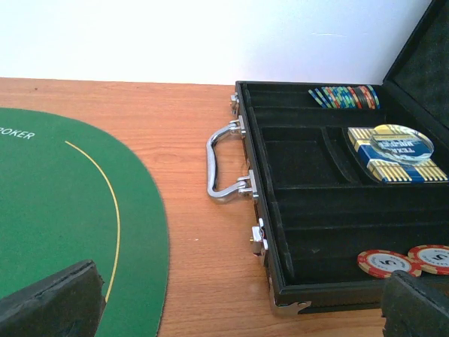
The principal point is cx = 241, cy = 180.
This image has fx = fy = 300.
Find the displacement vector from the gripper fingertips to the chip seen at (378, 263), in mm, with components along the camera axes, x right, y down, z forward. (94, 24, 108)
